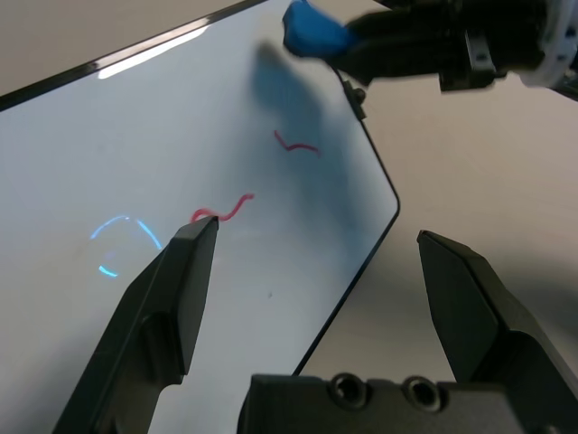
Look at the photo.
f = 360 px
<question>Which is further into the scene, the eraser at (312, 27) or pixel (93, 268)?</question>
<answer>the eraser at (312, 27)</answer>
<question>What distance separates pixel (214, 209) from the camera (centimetres)?</question>
<answer>approximately 22.0 cm</answer>
<question>Tell me the distance from the viewpoint to pixel (88, 381). Give it in centimetres.</question>
<answer>approximately 6.2 cm</answer>
<question>Pick the nearer of pixel (70, 232) and pixel (368, 29).</question>
<answer>pixel (70, 232)</answer>
